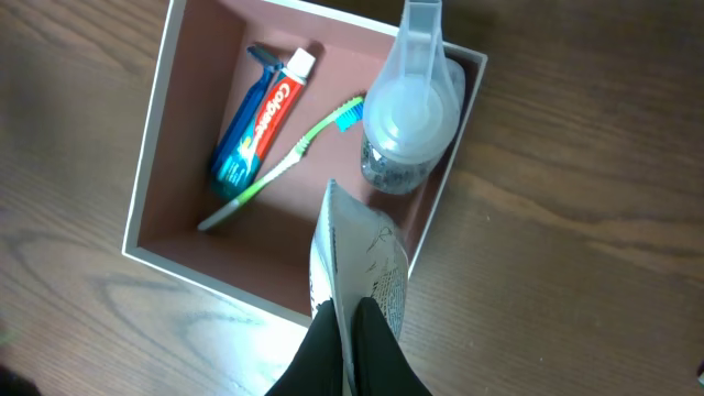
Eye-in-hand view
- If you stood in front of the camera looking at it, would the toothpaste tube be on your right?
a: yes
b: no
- a: yes
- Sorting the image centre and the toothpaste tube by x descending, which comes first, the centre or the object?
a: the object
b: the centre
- b: the centre
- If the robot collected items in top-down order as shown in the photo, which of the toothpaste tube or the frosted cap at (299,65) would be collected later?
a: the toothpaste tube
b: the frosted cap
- a: the toothpaste tube
